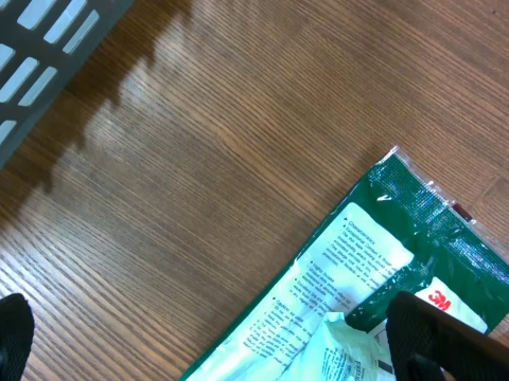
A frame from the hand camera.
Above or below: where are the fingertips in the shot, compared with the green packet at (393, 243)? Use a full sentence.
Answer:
In the shot, the fingertips are below the green packet at (393, 243).
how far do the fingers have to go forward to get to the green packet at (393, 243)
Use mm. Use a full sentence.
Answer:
The green packet at (393, 243) lies ahead of the gripper tips, along the gripper axis, by 113 mm.
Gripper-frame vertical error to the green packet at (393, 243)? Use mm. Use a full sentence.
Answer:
The gripper's vertical error to the green packet at (393, 243), expressed in its own frame, is 56 mm down.
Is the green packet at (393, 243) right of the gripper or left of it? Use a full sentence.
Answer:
Relative to the gripper, the green packet at (393, 243) is on the right.
